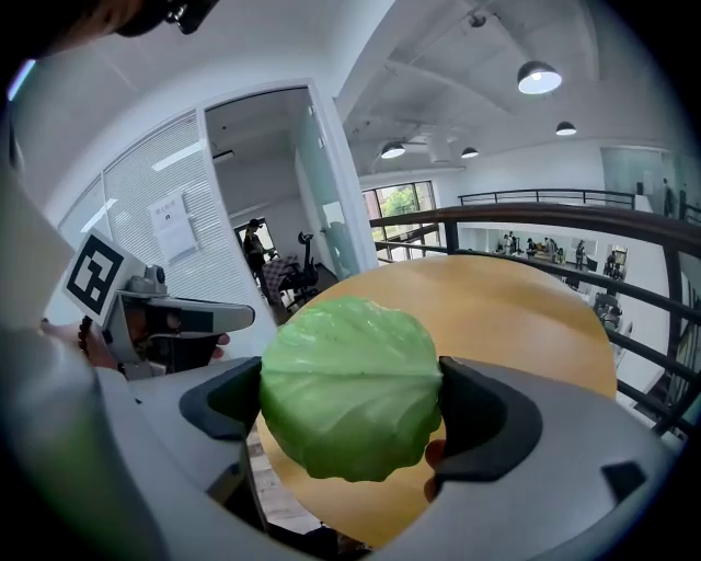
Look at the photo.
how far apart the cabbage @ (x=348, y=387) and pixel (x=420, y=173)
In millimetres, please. Just about 6235 millimetres.
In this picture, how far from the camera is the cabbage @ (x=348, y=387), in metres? It's about 0.074 metres away.
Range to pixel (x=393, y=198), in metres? It's roughly 5.181 metres from the lens.
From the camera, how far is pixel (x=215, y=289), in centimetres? Pixel (x=215, y=289) sits about 107.8 centimetres away.
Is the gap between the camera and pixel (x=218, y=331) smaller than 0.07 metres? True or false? False.
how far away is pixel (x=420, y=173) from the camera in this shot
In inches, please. Looks like 184.7 inches.
